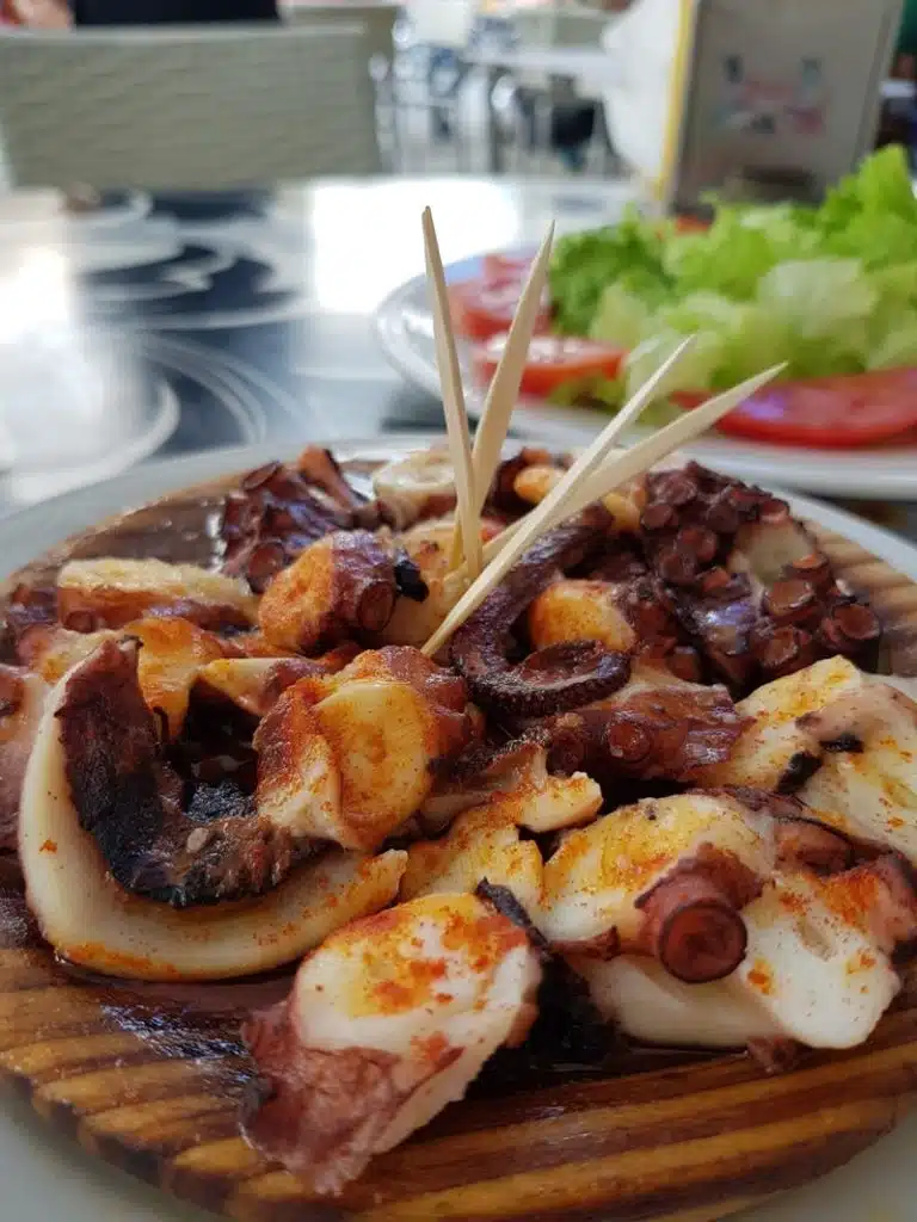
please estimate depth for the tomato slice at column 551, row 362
~39.1 cm
